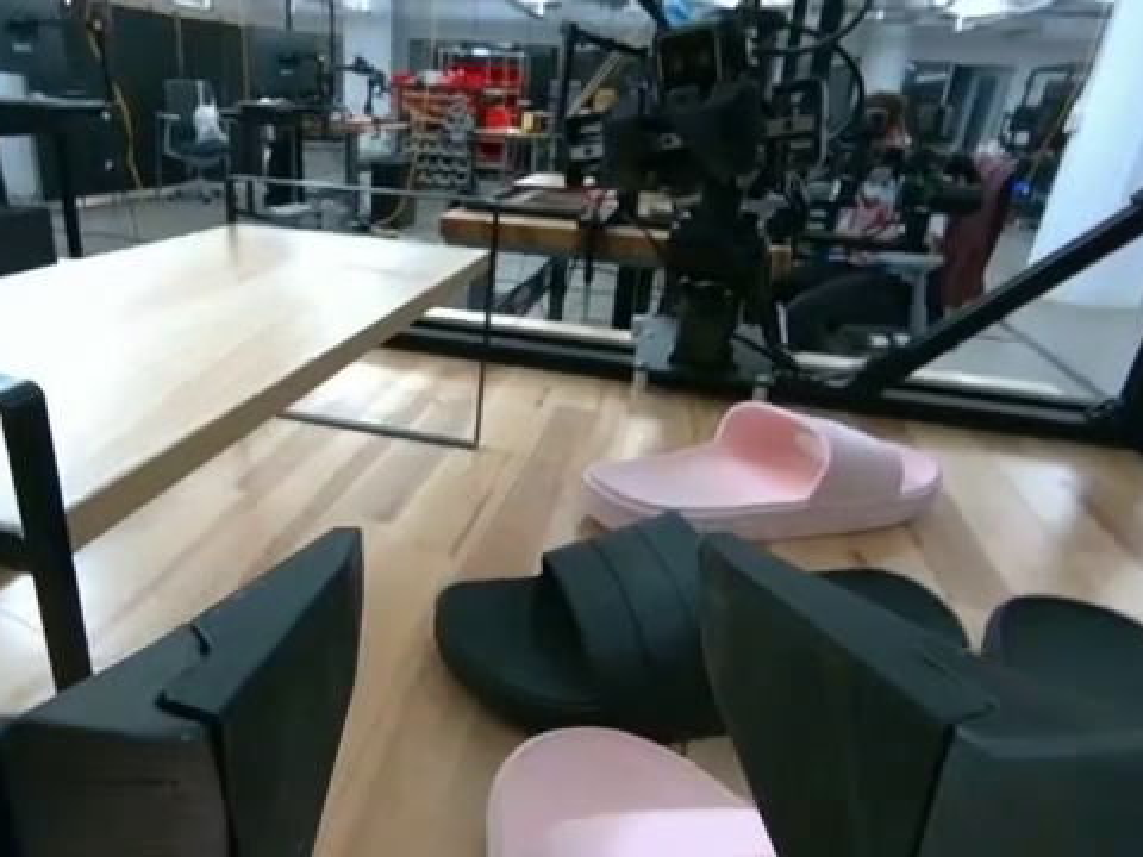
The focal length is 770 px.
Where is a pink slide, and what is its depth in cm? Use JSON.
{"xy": [791, 477], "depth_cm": 49.0}
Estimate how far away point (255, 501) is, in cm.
49.9
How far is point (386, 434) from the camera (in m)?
0.610
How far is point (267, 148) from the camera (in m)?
4.462
